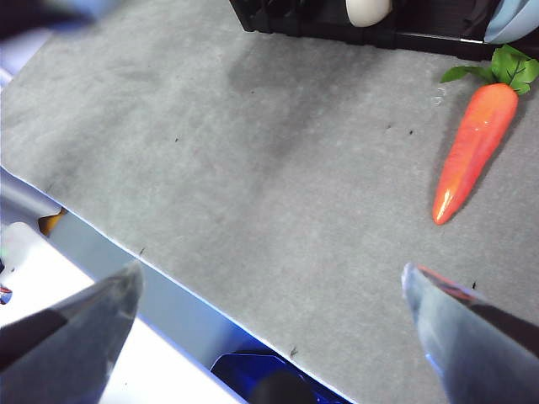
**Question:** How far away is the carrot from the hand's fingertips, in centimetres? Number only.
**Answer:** 29.4

